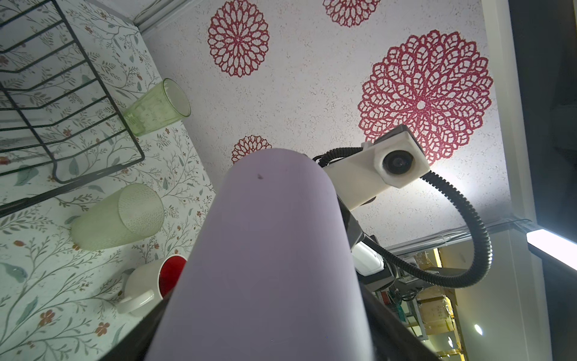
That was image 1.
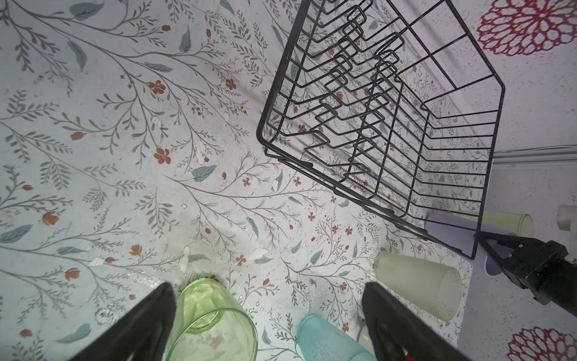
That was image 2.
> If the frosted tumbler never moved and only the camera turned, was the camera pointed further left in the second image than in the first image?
Yes
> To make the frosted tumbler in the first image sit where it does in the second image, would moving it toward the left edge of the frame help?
No
